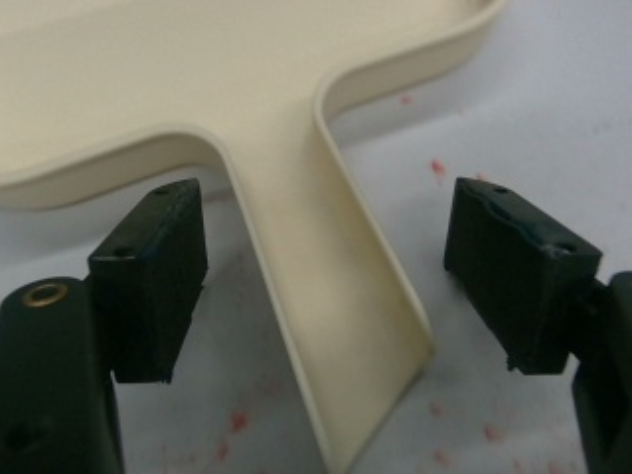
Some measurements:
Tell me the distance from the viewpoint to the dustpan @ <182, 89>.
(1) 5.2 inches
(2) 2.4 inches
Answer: (1) 5.2 inches
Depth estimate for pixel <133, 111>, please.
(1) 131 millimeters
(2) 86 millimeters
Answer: (1) 131 millimeters
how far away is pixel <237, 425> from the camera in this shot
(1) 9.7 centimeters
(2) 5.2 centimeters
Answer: (1) 9.7 centimeters
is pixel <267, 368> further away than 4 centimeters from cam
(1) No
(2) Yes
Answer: (2) Yes
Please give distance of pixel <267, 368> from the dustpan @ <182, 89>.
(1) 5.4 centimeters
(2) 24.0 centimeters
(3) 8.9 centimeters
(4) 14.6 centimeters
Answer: (3) 8.9 centimeters
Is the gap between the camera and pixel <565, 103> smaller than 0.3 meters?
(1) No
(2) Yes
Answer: (2) Yes
